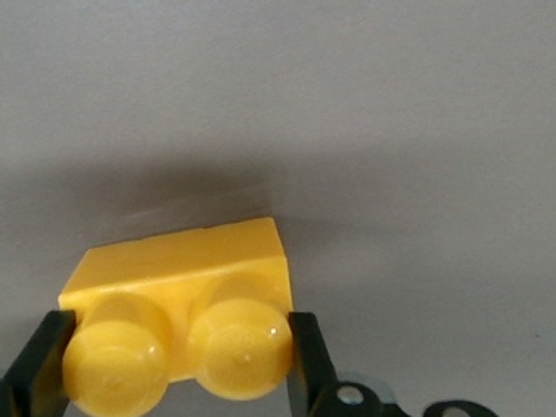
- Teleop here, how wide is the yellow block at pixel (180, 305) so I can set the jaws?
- 5.7 cm.
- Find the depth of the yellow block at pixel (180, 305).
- 15.3 cm.
